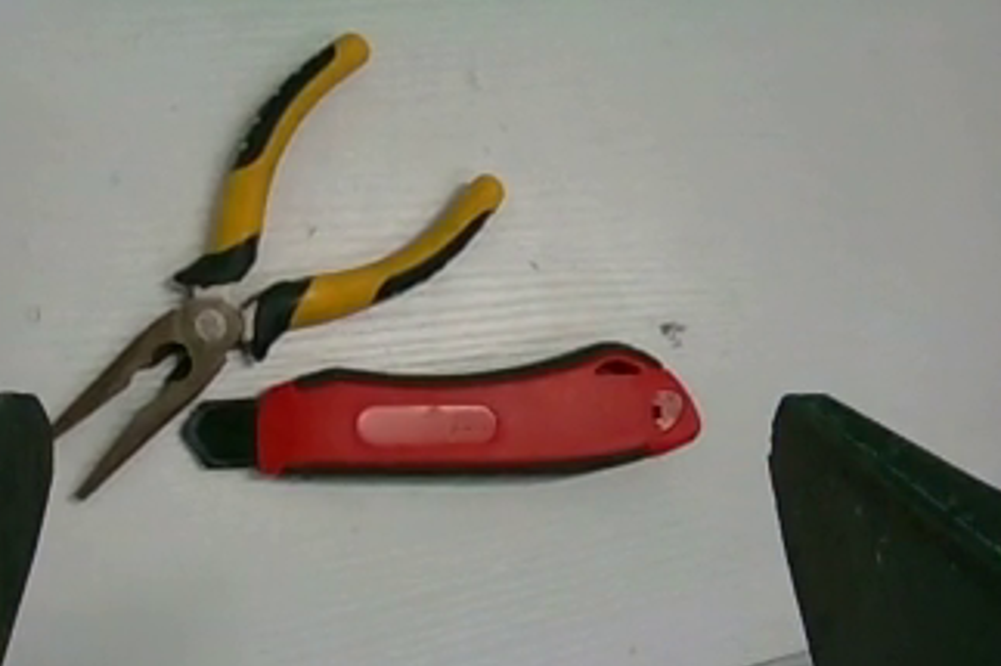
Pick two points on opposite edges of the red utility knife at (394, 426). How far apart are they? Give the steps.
True size ≈ 15.5 cm
Edge pixels: (191, 446), (688, 399)
Apparent size = √((688 - 191)² + (446 - 399)²) = 499 px
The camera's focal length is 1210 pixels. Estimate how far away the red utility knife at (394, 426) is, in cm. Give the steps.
Distance from the camera = focal length × true size / apparent size = 1210 × 15.5 / 499 = 37.6 cm
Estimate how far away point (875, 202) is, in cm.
45.4
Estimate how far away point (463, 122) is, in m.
0.40
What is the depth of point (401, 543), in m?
0.37
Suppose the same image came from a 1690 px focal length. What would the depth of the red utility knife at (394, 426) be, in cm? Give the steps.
Distance from the camera = focal length × true size / apparent size = 1690 × 15.5 / 499 = 52.5 cm
